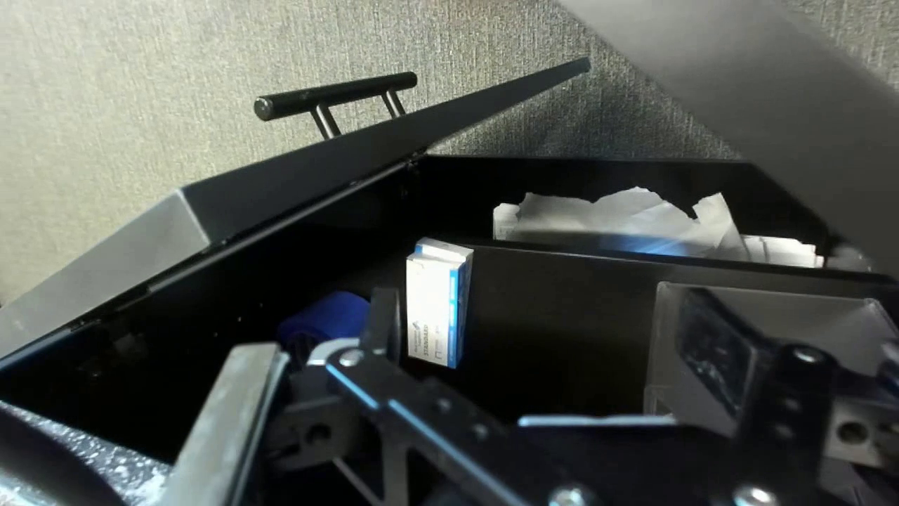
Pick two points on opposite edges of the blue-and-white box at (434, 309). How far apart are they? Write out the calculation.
Real size ~ 13.1 cm
Edge pixels: (429, 362), (441, 241)
Apparent size = sqrt((441 - 429)**2 + (362 - 241)**2) = 122 px
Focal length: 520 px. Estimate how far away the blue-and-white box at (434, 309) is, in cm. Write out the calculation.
Depth = focal length * real size / apparent size = 520 * 13.1 / 122 = 55.8 cm
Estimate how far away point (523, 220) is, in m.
0.825
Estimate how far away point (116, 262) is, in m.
0.193
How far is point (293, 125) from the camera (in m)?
1.164
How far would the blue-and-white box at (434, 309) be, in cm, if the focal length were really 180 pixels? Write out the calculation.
Depth = focal length * real size / apparent size = 180 * 13.1 / 122 = 19.3 cm
